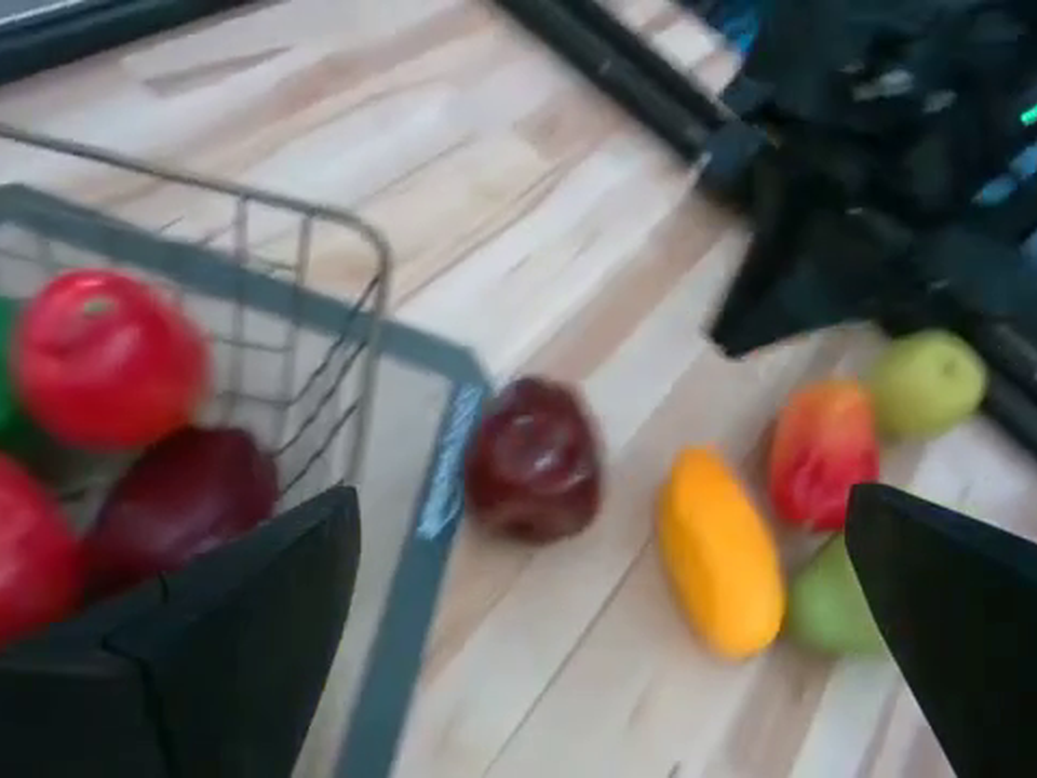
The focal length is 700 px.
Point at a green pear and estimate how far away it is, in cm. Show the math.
Position in the image: (930, 377)
Edges: (911, 335), (943, 431)
Size in pixels = sqrt((943 - 911)^2 + (431 - 335)^2) = 101 px
Physical size ≈ 7.1 cm
Depth = focal length * physical size / size in pixels = 700 * 7.1 / 101 = 49.2 cm
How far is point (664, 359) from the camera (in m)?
0.473
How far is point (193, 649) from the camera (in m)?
0.065
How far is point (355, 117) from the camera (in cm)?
47.7
